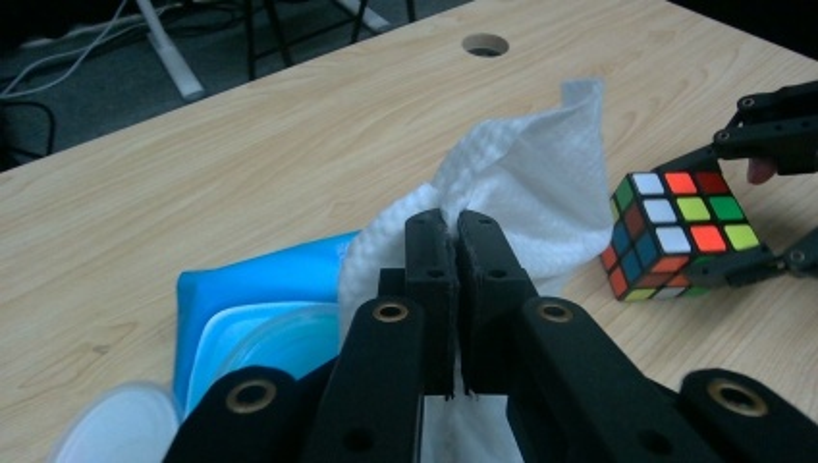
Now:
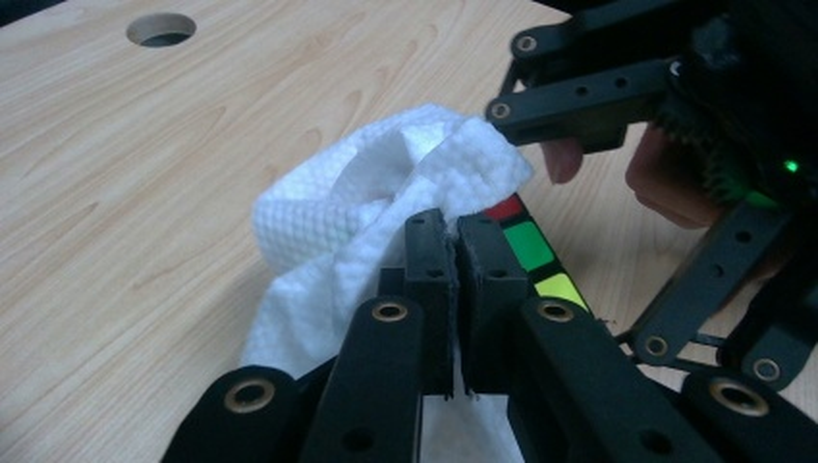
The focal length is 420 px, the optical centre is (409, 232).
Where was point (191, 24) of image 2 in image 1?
[505, 43]
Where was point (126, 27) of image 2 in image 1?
[461, 40]
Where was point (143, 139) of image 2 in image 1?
[476, 116]
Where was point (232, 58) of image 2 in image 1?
[535, 72]
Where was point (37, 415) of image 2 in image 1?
hidden
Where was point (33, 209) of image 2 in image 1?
[413, 145]
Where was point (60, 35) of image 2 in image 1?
[421, 41]
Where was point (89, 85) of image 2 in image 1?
[440, 76]
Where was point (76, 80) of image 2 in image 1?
[432, 71]
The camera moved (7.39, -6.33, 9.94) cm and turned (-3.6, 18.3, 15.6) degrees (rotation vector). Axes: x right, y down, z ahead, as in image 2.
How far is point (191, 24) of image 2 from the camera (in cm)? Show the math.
In image 1: (505, 43)
Lens distortion: small
Corrected for the turn = (505, 43) rotated by (3.6, -18.3, -15.6) degrees = (312, 10)
Parallax in x = 312 - 191 = 121 px
Pixels from centre = 312 - 409 = -97 px
Depth = (focal length * move right - pixels from centre * move ahead) / parallax = (420 * 7.39 - (-97) * 9.94) / 121 = (3103.8 - (-964.18)) / 121 = 4067.98 / 121 = 33.6 cm
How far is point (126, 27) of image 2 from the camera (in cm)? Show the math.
In image 1: (461, 40)
Lens distortion: small
Corrected for the turn = (461, 40) rotated by (3.6, -18.3, -15.6) degrees = (265, 12)
Parallax in x = 265 - 126 = 139 px
Pixels from centre = 265 - 409 = -144 px
Depth = (focal length * move right - pixels from centre * move ahead) / parallax = (420 * 7.39 - (-144) * 9.94) / 139 = (3103.8 - (-1431.36)) / 139 = 4535.16 / 139 = 32.6 cm
